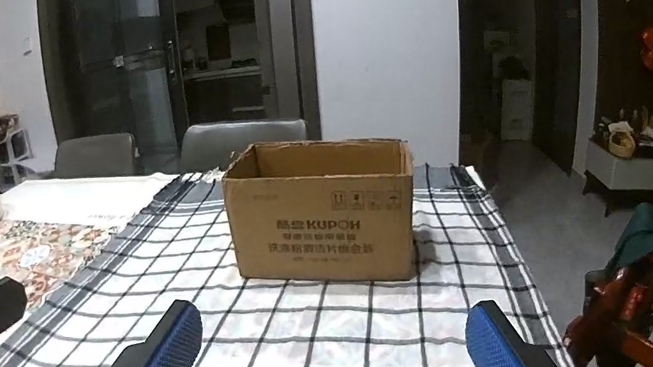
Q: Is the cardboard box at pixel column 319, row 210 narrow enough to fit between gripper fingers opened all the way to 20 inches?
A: yes
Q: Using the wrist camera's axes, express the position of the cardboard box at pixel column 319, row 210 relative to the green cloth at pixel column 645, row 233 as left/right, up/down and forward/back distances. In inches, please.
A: left: 18.4 inches, up: 1.5 inches, forward: 1.2 inches
